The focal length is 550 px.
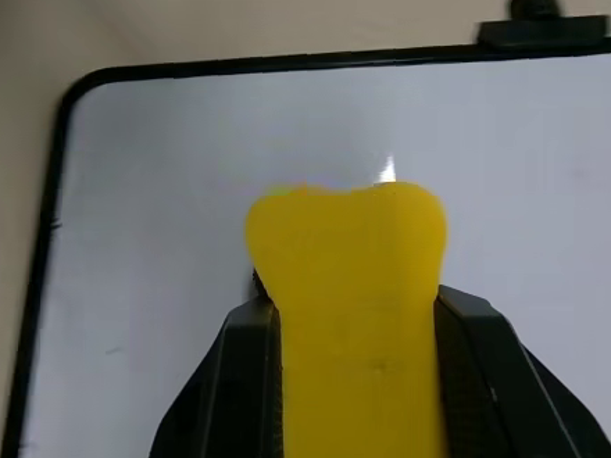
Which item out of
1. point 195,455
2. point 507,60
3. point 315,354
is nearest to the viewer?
point 195,455

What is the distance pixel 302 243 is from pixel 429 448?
1.59 inches

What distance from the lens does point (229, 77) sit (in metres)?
0.130

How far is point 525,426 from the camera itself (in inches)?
2.47

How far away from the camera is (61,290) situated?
0.111 metres

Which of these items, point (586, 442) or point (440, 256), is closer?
point (586, 442)

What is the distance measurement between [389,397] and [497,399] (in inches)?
0.91

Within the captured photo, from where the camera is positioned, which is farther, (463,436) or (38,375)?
(38,375)

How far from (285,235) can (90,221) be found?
0.150 feet

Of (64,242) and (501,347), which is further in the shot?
(64,242)

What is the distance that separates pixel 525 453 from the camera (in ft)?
0.196

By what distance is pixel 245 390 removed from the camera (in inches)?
2.71

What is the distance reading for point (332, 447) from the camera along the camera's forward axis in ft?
0.269

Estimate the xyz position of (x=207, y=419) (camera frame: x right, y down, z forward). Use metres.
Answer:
(-0.012, 0.023, 0.065)

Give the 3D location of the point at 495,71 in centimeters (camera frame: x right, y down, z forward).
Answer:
(4.2, -3.5, 12.5)

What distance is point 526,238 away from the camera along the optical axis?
11.0 cm

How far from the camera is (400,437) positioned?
0.082 metres

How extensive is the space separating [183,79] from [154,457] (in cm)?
9.3

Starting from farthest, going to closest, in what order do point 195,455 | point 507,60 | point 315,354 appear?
point 507,60
point 315,354
point 195,455

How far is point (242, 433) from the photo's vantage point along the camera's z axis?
63mm

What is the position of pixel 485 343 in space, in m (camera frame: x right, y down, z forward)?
(0.025, 0.016, 0.076)

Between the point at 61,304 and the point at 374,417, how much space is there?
67 millimetres

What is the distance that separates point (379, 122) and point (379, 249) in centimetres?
3.6
